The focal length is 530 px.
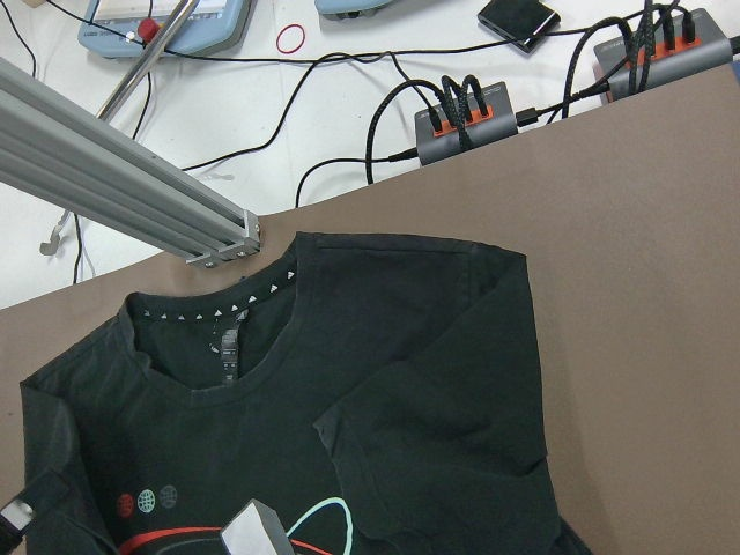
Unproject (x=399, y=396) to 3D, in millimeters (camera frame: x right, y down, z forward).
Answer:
(19, 83, 370)

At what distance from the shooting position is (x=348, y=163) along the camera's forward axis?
0.582 metres

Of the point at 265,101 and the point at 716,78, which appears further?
the point at 265,101

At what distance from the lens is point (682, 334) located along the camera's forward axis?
32.6 centimetres

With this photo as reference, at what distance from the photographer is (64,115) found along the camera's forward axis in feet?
0.964

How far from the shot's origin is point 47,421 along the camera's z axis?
49.5 cm

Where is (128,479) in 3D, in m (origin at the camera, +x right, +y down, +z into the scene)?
(-0.205, 0.172, 0.451)

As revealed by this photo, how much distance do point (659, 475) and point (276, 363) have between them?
0.271 metres

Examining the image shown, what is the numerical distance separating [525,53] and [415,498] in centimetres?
43.3

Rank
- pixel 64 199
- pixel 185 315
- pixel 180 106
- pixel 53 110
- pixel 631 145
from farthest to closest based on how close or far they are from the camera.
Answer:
pixel 180 106 → pixel 185 315 → pixel 631 145 → pixel 64 199 → pixel 53 110

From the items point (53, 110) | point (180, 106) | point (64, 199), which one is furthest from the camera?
point (180, 106)

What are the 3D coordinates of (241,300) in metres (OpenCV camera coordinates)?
(-0.109, 0.020, 0.448)

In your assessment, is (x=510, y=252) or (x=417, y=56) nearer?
(x=510, y=252)

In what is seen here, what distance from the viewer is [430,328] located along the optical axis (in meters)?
0.384

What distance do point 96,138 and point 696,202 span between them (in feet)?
1.222

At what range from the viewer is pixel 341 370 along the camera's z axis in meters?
0.404

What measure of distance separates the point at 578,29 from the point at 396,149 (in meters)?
0.209

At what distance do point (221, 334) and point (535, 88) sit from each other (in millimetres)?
376

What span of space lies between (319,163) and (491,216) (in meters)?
0.262

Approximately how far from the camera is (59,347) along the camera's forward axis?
20.71 inches

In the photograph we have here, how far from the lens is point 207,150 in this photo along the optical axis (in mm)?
670

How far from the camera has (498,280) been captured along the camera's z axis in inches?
14.59

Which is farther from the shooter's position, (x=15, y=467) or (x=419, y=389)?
(x=15, y=467)
